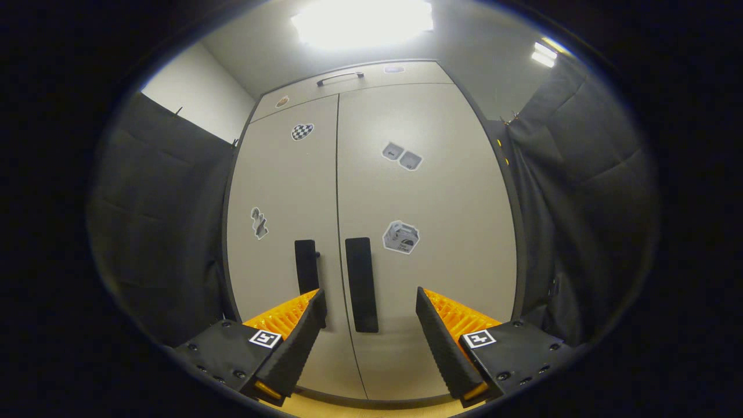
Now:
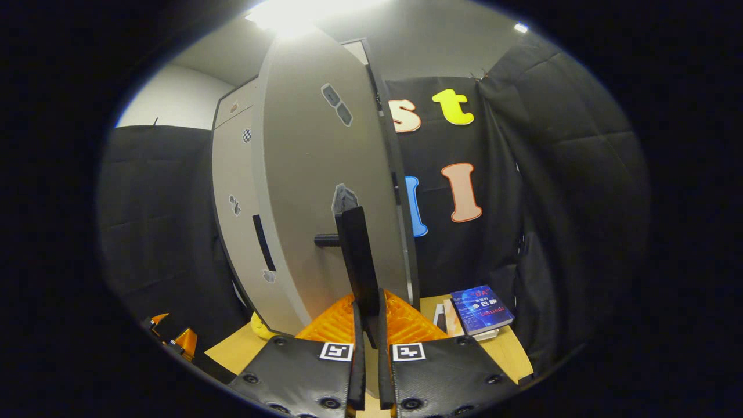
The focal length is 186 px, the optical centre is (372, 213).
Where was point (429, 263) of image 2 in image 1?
hidden
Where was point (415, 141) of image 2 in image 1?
hidden
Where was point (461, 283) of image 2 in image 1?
hidden
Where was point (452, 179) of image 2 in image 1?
hidden
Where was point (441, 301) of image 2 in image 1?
hidden
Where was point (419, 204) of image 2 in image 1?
hidden
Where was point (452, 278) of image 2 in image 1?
hidden
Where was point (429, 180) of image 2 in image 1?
hidden
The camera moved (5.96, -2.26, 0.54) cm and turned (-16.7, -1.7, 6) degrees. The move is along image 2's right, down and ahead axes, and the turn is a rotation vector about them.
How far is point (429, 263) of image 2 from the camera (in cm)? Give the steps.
Match in image 1: hidden, so can't triangulate
Depth: about 85.6 cm
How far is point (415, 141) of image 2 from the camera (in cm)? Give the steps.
Match in image 1: hidden, so can't triangulate
Depth: about 82.0 cm
